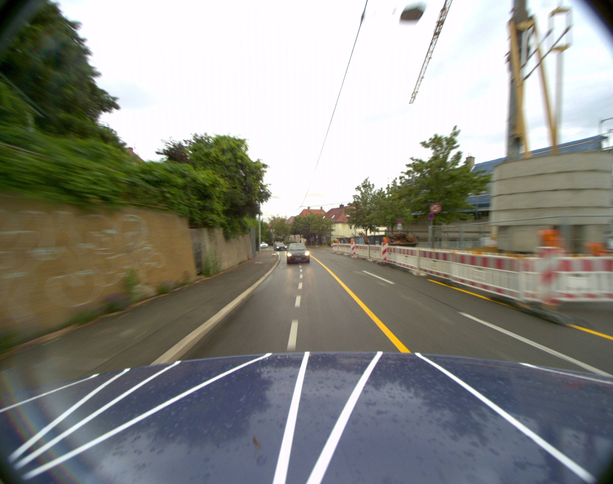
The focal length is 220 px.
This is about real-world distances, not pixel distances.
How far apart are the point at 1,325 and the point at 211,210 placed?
637 cm

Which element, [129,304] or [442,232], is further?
[442,232]

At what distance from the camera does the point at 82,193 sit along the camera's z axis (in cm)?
412

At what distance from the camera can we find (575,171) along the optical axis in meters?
7.07

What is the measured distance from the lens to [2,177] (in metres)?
3.11

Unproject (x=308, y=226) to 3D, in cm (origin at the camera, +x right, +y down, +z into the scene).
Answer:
(24, -392, 4648)

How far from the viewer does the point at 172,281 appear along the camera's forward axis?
673 cm

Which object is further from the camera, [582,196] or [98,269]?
[582,196]

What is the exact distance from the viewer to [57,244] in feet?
12.3

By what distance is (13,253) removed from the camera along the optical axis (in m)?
3.17

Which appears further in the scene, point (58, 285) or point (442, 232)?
point (442, 232)

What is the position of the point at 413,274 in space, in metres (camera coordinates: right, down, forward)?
(4.41, 1.26, 8.96)

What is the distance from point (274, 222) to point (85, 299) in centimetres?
7620

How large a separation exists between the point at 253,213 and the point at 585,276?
1189cm

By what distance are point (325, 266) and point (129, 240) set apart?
10188 millimetres

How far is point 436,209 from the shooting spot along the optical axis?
13.3 metres

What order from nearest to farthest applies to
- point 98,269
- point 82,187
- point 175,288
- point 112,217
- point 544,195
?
point 82,187 < point 98,269 < point 112,217 < point 175,288 < point 544,195

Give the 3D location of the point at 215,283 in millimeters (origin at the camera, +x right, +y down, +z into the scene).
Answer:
(-3563, 1530, 8313)

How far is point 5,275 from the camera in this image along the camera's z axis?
306 centimetres

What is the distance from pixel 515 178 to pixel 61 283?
42.3 ft

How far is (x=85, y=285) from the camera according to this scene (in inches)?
162

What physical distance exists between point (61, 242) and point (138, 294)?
6.41 feet

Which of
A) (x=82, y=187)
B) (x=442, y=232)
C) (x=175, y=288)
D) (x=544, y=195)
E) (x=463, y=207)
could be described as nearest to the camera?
(x=82, y=187)
